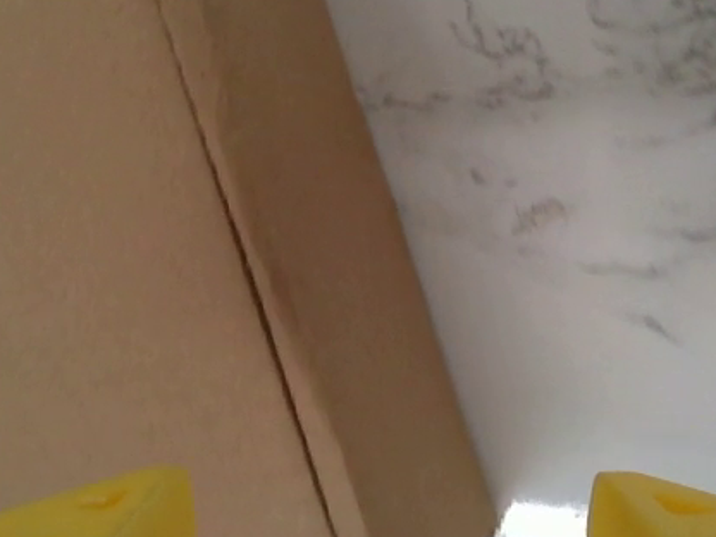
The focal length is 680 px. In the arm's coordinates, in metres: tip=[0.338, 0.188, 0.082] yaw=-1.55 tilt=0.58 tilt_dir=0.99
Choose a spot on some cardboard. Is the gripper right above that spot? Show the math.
Cardboard: pixel (121, 248)
Where the gripper would land: (539, 369)
Error right in the image ~ -0.072 m
Error up in the image ~ 0.030 m
Image right, in the arm's axes = (cos(yaw), sin(yaw)) = (cos(-1.55), sin(-1.55)) = (0.021, -1.000)
Image up, in the arm's axes = (-sin(yaw), cos(yaw)) = (1.000, 0.021)
Move = error right * image right + error up * image up = -0.072 * (0.021, -1.000) + 0.030 * (1.000, 0.021) = (0.028, 0.073) m
Target = tip + move = (0.338, 0.188) + (0.028, 0.073) = (0.366, 0.261) m
Distance to move = sqrt(0.028**2 + 0.073**2) = 0.078 m
Lined up (within 0.02 m)? 0.078 >= 0.02, so no
